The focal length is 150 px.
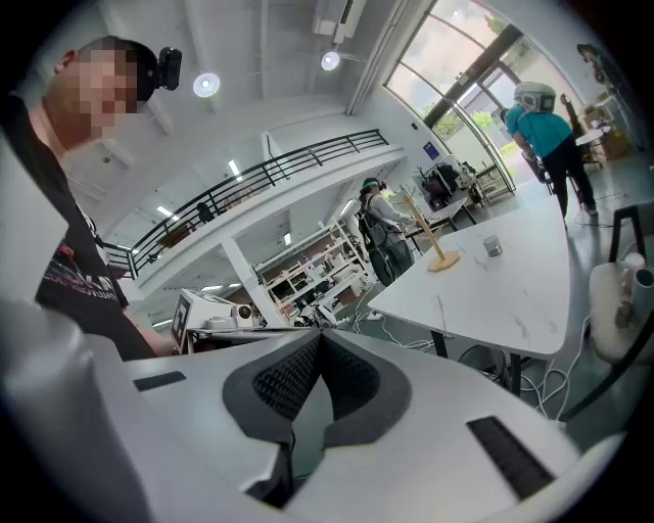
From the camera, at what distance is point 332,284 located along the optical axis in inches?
140.13

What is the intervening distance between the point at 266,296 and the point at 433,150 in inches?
216.83

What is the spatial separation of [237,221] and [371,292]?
305.6 centimetres

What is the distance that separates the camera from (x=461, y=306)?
0.31 metres

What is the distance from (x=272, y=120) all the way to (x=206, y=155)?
2003mm

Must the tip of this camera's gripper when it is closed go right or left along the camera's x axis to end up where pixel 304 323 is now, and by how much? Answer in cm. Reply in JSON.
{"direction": "left", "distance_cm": 29.0}

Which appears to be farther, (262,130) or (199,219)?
(262,130)

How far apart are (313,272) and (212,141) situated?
4129 millimetres

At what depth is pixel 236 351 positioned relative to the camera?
69 mm

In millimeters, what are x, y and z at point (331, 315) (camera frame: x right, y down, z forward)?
(120, 994, 2474)

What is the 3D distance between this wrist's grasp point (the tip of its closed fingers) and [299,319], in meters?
2.37

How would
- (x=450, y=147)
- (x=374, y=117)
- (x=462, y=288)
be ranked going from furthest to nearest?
(x=374, y=117) > (x=450, y=147) > (x=462, y=288)

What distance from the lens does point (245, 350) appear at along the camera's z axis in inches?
2.81

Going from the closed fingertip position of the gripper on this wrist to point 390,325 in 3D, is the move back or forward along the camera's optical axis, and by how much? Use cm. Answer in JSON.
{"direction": "forward", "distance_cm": 151.8}

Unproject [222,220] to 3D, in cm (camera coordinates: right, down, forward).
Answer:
(-199.7, -69.5, 266.2)

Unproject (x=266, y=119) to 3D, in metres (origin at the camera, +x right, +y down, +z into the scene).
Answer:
(-1.563, -3.679, 3.191)

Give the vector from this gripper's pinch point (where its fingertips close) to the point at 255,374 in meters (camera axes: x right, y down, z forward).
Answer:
(-0.023, -0.001, -0.052)

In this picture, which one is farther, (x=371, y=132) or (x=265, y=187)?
(x=371, y=132)

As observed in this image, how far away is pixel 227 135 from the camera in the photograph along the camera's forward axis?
2.94 meters

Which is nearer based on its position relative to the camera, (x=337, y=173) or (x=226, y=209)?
(x=226, y=209)

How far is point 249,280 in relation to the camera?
8.634 feet

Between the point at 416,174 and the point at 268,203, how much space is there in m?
4.04

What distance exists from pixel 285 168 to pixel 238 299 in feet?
14.16

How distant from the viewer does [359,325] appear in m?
2.04

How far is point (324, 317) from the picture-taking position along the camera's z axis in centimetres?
242.7

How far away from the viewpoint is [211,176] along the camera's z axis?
356.3cm

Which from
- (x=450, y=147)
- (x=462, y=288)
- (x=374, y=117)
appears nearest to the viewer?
(x=462, y=288)
